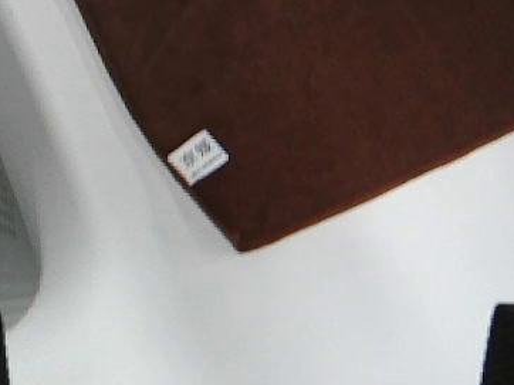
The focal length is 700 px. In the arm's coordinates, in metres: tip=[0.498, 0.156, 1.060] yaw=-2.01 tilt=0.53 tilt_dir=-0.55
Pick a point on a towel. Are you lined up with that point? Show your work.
Towel: pixel (335, 19)
Going straight down, the gripper lands at: (200, 304)
Gap right in the image ≈ 0.090 m
Gap up in the image ≈ 0.197 m
Image right, in the arm's axes = (cos(yaw), sin(yaw)) = (cos(-2.01), sin(-2.01)) = (-0.425, -0.905)
Image up, in the arm's axes = (-sin(yaw), cos(yaw)) = (0.905, -0.425)
Move = gap right × image right + gap up × image up = 0.090 × (-0.425, -0.905) + 0.197 × (0.905, -0.425) = (0.140, -0.165) m
New position = tip + move = (0.498, 0.156) + (0.140, -0.165) = (0.638, -0.009) m
Length of the move = √(0.140² + (-0.165)²) = 0.216 m
Lined up (within 0.02 m)? 0.216 ≥ 0.02, so no
